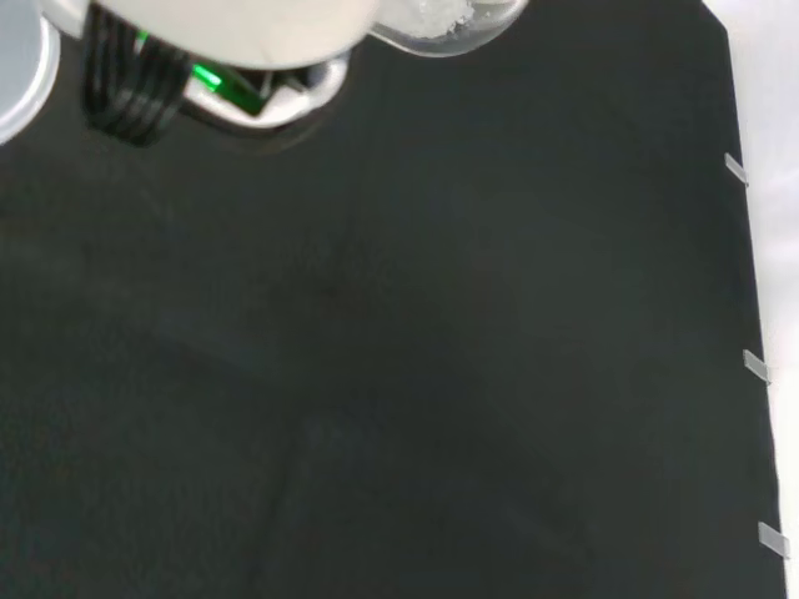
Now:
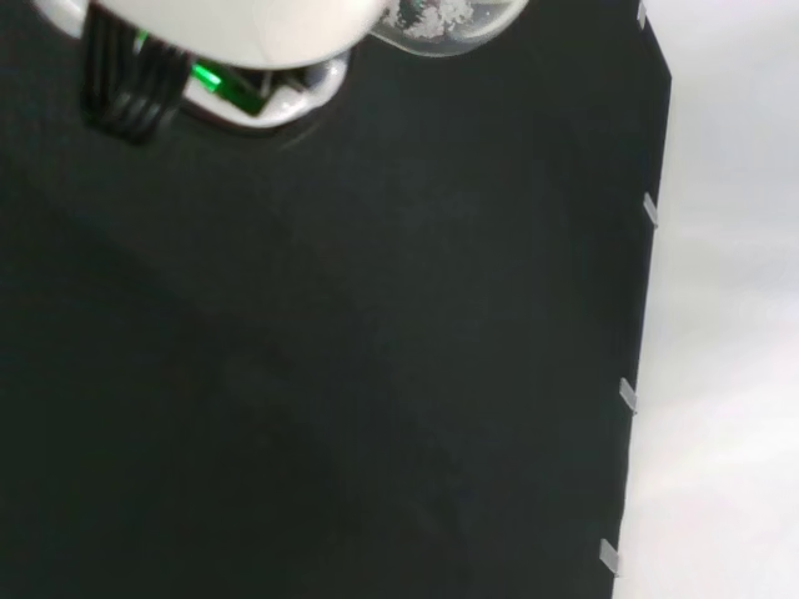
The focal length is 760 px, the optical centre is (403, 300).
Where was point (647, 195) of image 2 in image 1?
[728, 155]
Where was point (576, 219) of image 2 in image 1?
[650, 199]
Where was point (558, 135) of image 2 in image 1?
[610, 121]
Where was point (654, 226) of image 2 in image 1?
[745, 185]
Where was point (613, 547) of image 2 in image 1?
[775, 529]
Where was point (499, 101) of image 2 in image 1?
[536, 105]
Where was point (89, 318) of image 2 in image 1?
[165, 413]
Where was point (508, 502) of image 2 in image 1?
[639, 504]
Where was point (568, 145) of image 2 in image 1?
[624, 127]
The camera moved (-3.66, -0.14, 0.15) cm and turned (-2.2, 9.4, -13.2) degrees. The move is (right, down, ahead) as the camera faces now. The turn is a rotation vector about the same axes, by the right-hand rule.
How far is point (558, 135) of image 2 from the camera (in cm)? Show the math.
Same point in image 1: (610, 121)
Lens distortion: small
Corrected for the turn = (610, 121) rotated by (2.2, -9.4, 13.2) degrees = (520, 134)
Disparity in x = 520 - 558 = -38 px
Pixels from centre = 520 - 403 = 117 px
Depth = (focal length * move right - pixels from centre * move ahead) / disparity = (760 * (-3.66) - 117 * 0.15) / (-38) = (-2781.6 - 17.55) / (-38) = -2799.15 / (-38) = 73.7 cm
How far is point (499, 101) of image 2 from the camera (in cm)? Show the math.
Same point in image 1: (536, 105)
Lens distortion: small
Corrected for the turn = (536, 105) rotated by (2.2, -9.4, 13.2) degrees = (455, 99)
Disparity in x = 455 - 499 = -44 px
Pixels from centre = 455 - 403 = 52 px
Depth = (focal length * move right - pixels from centre * move ahead) / disparity = (760 * (-3.66) - 52 * 0.15) / (-44) = (-2781.6 - 7.8) / (-44) = -2789.4 / (-44) = 63.4 cm
